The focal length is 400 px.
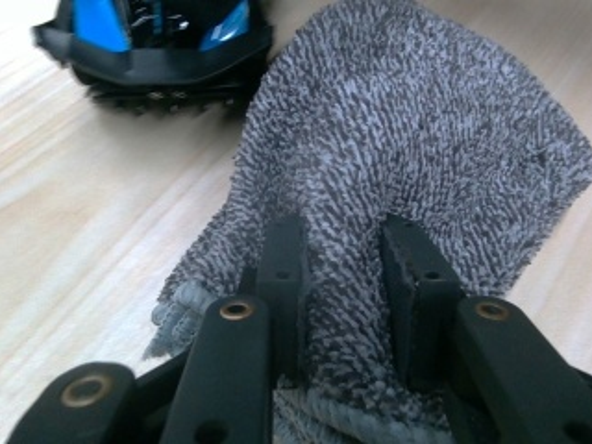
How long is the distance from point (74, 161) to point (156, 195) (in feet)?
0.101

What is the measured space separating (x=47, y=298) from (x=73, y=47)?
7.3cm

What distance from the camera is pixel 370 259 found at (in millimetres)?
89

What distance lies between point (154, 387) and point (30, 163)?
0.108m

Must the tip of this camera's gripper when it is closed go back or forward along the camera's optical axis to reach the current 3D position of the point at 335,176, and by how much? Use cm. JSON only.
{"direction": "back", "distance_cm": 2.1}

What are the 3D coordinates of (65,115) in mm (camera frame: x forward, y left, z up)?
(143, 82, 38)

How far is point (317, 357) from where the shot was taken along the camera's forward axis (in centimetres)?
7.8

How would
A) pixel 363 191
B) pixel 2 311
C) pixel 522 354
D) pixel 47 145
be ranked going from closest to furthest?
1. pixel 522 354
2. pixel 363 191
3. pixel 2 311
4. pixel 47 145

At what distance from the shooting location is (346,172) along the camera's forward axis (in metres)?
0.093

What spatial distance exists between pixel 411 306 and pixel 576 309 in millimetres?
96

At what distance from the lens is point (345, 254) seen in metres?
0.088

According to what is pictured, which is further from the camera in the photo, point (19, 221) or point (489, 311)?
point (19, 221)

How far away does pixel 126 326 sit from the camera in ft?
0.392

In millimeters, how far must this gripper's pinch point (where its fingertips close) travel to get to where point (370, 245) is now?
24

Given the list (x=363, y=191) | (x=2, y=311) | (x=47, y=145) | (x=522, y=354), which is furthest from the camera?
(x=47, y=145)

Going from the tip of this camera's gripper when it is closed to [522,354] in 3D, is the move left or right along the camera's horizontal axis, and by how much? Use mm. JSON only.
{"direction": "right", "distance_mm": 22}

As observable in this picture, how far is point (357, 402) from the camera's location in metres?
0.076

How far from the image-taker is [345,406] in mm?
76

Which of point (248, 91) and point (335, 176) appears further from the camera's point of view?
point (248, 91)

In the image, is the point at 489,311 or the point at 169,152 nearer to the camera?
the point at 489,311

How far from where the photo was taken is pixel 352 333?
0.080 meters

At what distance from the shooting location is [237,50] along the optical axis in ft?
0.391

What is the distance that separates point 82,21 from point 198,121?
1.78 inches

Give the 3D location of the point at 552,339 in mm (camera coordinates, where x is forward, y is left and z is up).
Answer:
(128, -83, -38)

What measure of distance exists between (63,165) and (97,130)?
0.017m

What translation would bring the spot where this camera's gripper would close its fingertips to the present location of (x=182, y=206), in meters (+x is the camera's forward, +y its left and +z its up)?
(0.021, 0.049, 0.013)

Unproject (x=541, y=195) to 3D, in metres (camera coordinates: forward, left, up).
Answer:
(0.099, -0.062, 0.007)
